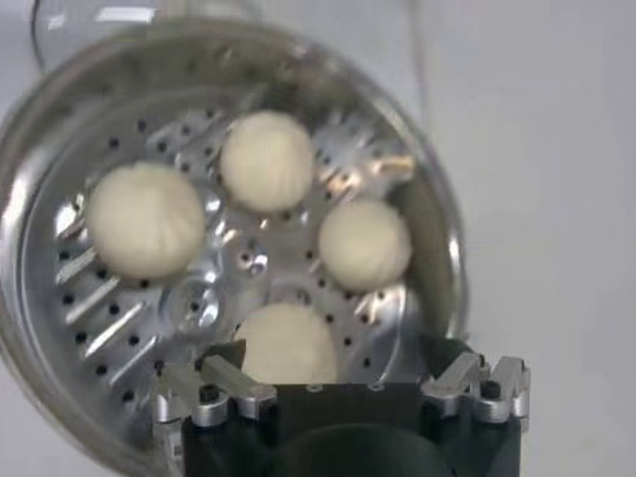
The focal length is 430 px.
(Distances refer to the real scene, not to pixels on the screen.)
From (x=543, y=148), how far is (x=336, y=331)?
33.8cm

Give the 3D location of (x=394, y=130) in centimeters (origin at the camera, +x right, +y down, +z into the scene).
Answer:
(6.2, -8.8, 35.0)

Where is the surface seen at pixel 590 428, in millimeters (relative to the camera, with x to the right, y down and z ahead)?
(257, 179, 398)

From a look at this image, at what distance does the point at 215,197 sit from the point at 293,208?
0.205ft

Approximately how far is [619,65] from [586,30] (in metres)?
0.052

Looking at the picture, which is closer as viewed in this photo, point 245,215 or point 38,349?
point 38,349

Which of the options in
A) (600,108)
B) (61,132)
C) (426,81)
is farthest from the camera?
(426,81)

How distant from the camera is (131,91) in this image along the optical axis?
0.306 metres

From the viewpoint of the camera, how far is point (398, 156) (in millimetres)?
360

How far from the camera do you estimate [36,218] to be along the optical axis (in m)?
0.262

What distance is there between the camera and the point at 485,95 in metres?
0.572

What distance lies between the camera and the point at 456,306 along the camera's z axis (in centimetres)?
30.5

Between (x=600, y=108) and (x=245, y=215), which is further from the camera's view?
(x=600, y=108)

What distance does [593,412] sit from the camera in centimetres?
40.0

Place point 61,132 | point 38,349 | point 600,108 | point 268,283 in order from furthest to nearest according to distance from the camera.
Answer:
point 600,108 > point 268,283 > point 61,132 > point 38,349

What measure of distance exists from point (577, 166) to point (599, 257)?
0.321 ft

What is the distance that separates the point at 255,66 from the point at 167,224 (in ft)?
0.503

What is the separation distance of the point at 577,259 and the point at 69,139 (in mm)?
472

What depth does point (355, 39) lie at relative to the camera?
66.0 centimetres

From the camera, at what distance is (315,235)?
1.138 ft

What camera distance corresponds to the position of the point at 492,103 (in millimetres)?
559

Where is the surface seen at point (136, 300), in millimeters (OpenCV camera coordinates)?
(-119, 40, 277)

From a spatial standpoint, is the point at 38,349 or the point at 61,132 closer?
the point at 38,349
